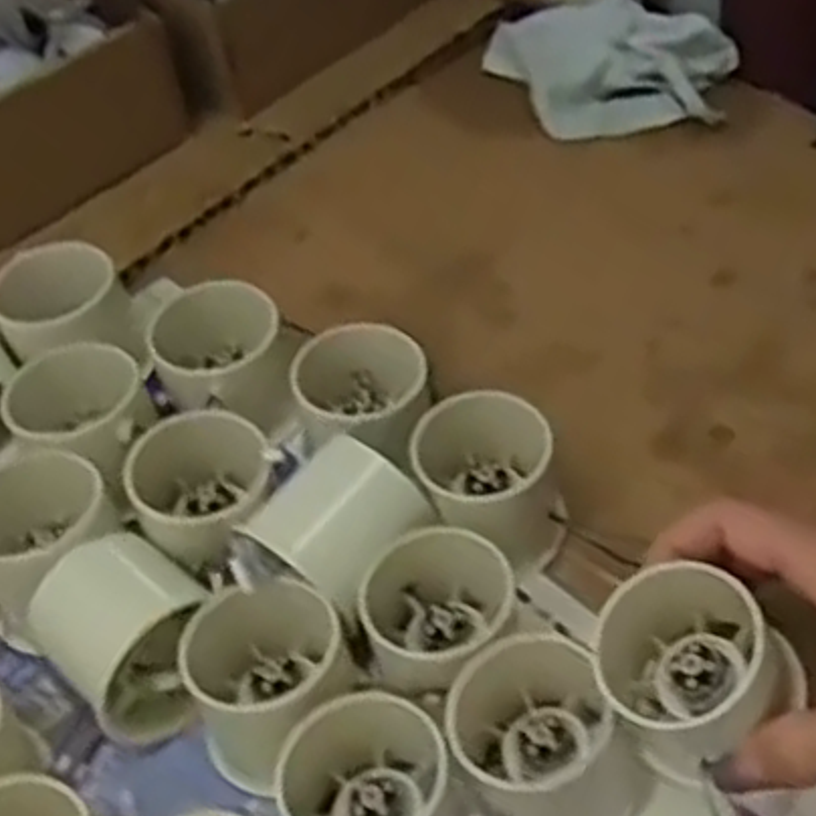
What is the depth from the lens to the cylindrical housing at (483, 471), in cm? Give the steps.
Edges: (514, 394), (514, 570)
Real span across the line of sight ≈ 6.6 cm
Span in the image = 570 − 394 = 176 px
Focal length ≈ 1280 px
Distance = focal length × real span / span in the image = 1280 × 6.6 / 176 = 48.0 cm
